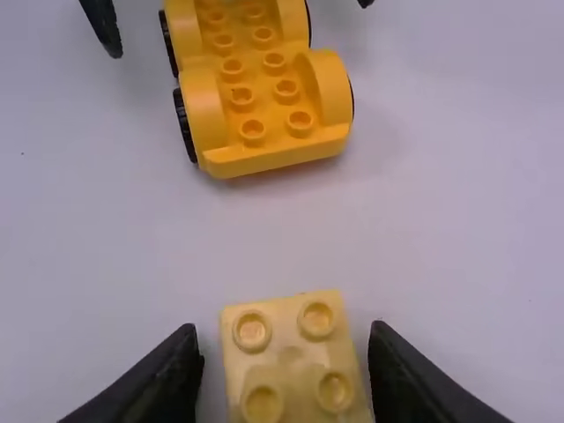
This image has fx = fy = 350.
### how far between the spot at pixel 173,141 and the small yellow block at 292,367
100 millimeters

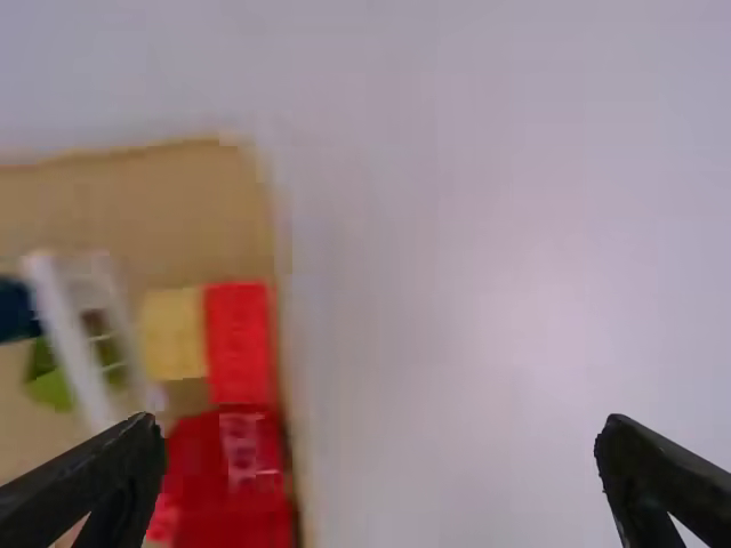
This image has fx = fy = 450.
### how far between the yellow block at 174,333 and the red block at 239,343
33 millimeters

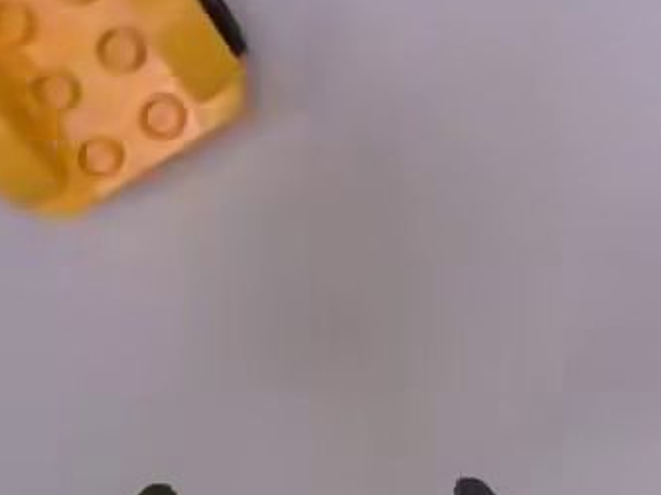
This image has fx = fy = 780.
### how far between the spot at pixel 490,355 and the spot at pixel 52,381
108 millimeters

